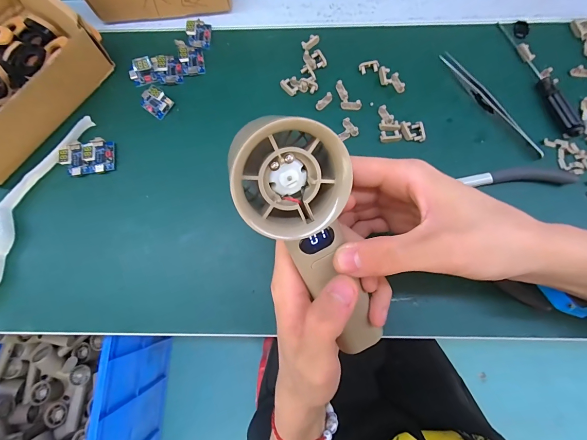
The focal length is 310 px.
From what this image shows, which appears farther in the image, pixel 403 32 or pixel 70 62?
pixel 403 32

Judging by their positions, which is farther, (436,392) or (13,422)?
(13,422)

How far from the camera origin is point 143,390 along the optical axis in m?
0.737

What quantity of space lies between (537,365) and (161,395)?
1.024 metres

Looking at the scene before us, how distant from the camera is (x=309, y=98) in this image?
297mm

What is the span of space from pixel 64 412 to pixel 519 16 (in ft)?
3.944

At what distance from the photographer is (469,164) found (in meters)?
0.283

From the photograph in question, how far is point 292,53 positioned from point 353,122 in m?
0.096

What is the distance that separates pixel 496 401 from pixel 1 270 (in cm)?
113.8

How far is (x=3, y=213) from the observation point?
0.869 ft

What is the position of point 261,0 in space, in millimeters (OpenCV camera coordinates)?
(-35, -236, 326)

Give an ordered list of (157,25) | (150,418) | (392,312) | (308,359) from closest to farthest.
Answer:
(308,359), (392,312), (157,25), (150,418)

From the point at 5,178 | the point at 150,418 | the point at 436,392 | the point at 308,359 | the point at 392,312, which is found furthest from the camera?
the point at 150,418

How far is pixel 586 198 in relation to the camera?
0.272m

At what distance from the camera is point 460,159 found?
0.930 ft

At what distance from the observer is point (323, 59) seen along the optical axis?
30.1cm

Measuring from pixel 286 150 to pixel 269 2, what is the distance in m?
0.270

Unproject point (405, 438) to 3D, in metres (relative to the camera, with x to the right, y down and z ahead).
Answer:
(0.107, 0.209, 0.297)

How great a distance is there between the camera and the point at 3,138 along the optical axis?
0.255 metres

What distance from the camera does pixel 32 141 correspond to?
0.911 ft

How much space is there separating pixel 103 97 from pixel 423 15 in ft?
1.101

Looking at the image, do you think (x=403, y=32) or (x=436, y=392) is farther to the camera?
(x=436, y=392)

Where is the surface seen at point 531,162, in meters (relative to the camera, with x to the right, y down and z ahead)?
(0.210, -0.051, 0.275)
